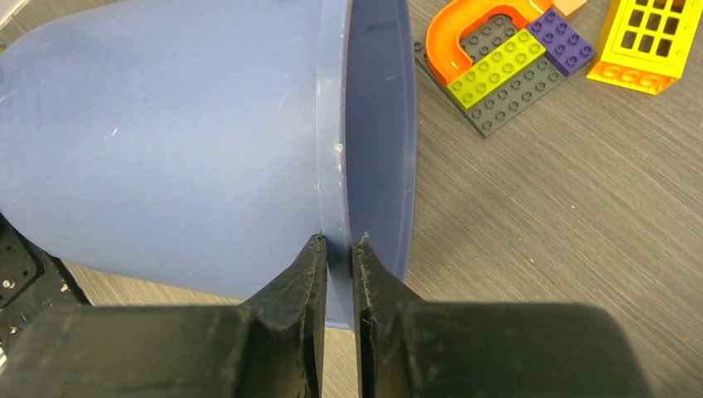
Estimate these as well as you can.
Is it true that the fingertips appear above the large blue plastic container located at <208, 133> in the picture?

no

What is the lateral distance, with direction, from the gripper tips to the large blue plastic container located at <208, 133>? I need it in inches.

2.1 in to the left

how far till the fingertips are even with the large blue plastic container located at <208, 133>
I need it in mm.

36 mm

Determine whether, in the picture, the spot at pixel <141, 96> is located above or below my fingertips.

above

